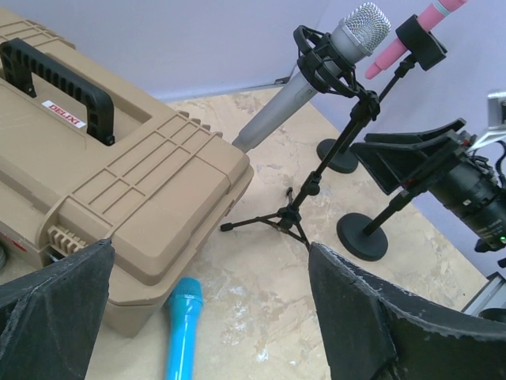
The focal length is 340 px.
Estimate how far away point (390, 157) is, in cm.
41.3
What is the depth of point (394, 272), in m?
0.664
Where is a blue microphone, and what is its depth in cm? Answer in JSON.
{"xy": [186, 300], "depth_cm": 46.1}
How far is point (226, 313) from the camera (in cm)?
51.2
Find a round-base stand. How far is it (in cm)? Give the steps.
Pixel: (368, 247)
Edges: (342, 217), (381, 256)
Apparent span = √((381 − 342)² + (256 − 217)²) = 55 px
Real span ≈ 10.5 cm
Depth = focal length × real span / apparent span = 340 × 10.5 / 55 = 64.9 cm
